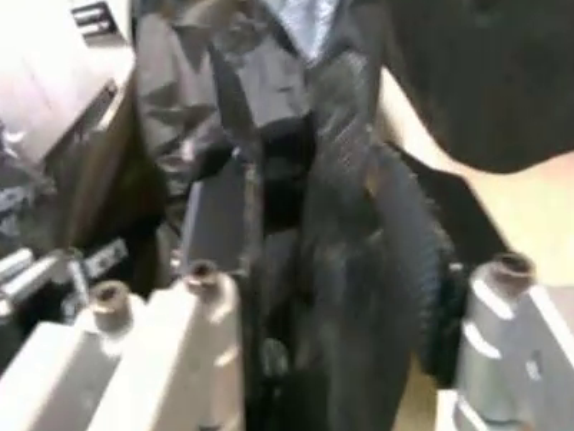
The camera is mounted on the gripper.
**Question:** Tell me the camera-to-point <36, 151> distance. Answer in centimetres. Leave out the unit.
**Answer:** 119.8

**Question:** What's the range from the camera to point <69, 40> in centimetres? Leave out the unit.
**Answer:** 120.7

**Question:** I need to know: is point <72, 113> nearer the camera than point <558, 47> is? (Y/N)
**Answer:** N

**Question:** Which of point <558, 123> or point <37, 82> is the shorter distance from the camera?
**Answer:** point <558, 123>

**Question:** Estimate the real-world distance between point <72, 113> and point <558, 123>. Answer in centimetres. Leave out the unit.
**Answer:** 121.0

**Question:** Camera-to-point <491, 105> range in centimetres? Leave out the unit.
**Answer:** 35.9

